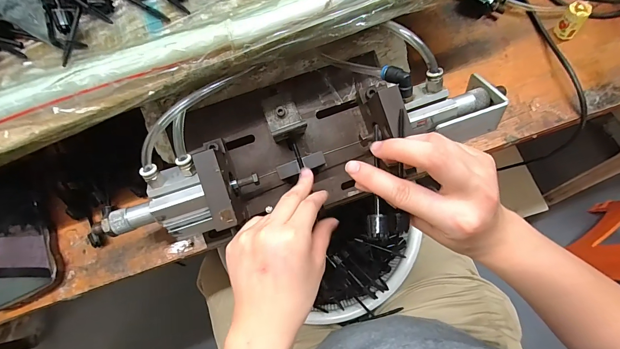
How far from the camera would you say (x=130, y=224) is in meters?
0.29

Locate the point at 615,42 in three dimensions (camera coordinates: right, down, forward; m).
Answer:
(0.416, -0.180, 0.418)

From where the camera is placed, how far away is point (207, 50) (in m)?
0.25

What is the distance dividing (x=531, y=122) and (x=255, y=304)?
0.39m

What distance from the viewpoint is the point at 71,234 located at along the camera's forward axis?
0.36 metres

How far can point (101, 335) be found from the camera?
964 mm

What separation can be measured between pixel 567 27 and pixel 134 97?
0.52 meters

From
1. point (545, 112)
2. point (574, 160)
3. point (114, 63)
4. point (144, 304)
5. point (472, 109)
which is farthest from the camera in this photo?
point (574, 160)

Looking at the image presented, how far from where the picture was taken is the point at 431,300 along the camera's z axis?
0.46 meters

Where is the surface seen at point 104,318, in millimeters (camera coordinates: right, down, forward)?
(-641, 450, 953)

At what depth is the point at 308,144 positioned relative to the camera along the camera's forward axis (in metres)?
0.34

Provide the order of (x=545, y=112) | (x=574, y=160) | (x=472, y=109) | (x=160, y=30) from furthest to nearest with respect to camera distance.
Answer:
1. (x=574, y=160)
2. (x=545, y=112)
3. (x=472, y=109)
4. (x=160, y=30)

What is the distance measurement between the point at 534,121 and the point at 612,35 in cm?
18.4

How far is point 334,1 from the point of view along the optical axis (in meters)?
0.26

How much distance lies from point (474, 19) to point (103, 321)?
4.017 ft

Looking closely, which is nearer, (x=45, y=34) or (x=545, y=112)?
(x=45, y=34)

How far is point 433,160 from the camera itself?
18.6 centimetres

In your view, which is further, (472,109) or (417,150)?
(472,109)

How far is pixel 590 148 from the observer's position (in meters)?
1.17

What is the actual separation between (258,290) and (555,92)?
436mm

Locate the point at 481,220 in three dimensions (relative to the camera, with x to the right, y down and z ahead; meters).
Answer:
(0.111, 0.030, 0.198)

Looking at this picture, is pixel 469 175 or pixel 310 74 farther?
pixel 310 74

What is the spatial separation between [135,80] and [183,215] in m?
0.12
